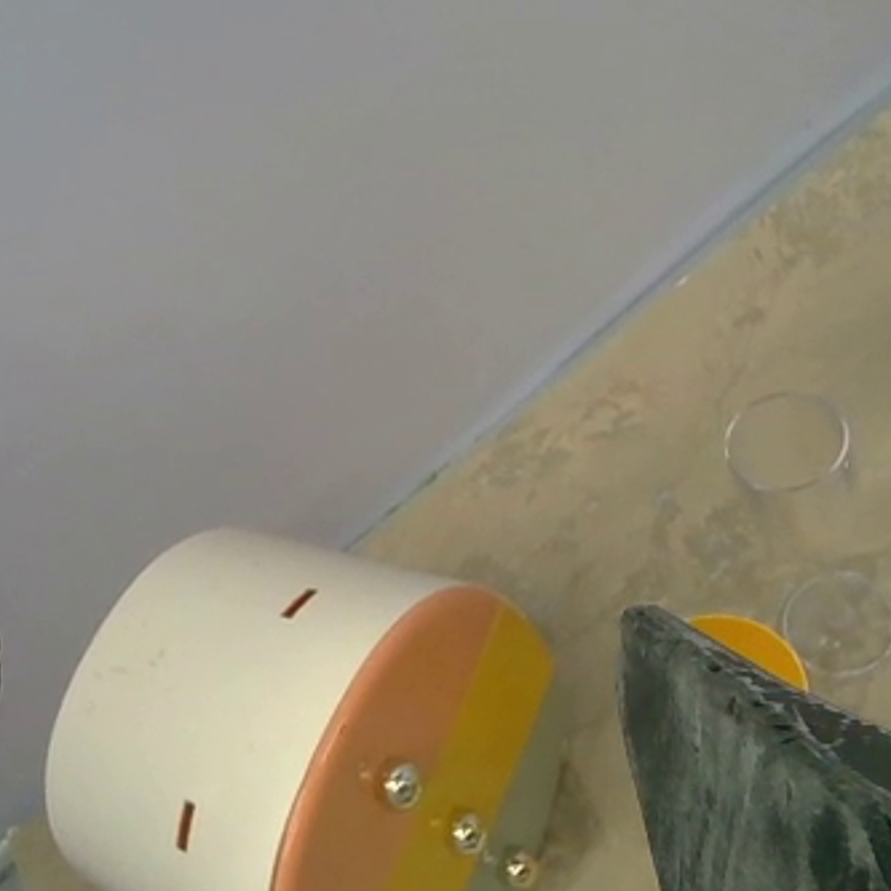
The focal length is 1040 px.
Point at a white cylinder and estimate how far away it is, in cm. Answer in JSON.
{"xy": [202, 782], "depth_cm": 46.9}
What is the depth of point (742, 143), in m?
0.805
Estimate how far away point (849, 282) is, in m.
0.745
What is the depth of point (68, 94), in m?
0.559
